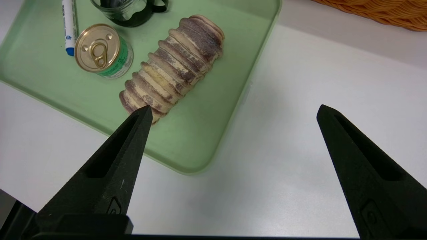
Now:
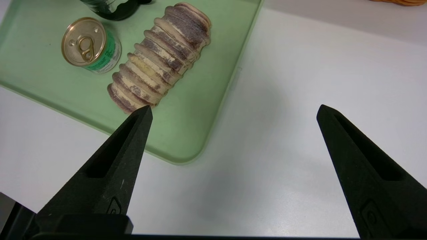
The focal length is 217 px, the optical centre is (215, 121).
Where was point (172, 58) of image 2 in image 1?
[186, 70]
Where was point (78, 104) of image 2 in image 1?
[88, 108]
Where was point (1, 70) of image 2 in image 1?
[11, 69]
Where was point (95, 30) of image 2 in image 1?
[109, 37]
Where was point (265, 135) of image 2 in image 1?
[272, 149]
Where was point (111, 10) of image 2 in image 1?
[126, 18]
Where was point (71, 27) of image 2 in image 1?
[85, 32]
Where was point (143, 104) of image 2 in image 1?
[154, 113]
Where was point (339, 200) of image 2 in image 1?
[342, 216]
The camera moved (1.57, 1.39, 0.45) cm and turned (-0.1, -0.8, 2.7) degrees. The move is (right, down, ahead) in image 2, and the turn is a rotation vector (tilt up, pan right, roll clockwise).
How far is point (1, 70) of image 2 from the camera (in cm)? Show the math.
Same point in image 1: (11, 69)
Lens distortion: small
With the camera's turn undone = (11, 69) rotated by (0.1, 0.8, -2.7) degrees = (14, 79)
Parallax in x = 14 − 1 = 13 px
Pixels from centre = 14 − 215 = -201 px
Depth = (focal length × move right − pixels from centre × move ahead) ÷ parallax = (217 × 1.57 − (-201) × 0.45) ÷ 13 = (340.69 − (-90.45)) ÷ 13 = 431.14 ÷ 13 = 33.2 cm
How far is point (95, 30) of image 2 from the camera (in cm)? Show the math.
Same point in image 1: (109, 37)
Lens distortion: small
With the camera's turn undone = (109, 37) rotated by (0.1, 0.8, -2.7) degrees = (109, 42)
Parallax in x = 109 − 95 = 14 px
Pixels from centre = 109 − 215 = -106 px
Depth = (focal length × move right − pixels from centre × move ahead) ÷ parallax = (217 × 1.57 − (-106) × 0.45) ÷ 14 = (340.69 − (-47.7)) ÷ 14 = 388.39 ÷ 14 = 27.7 cm
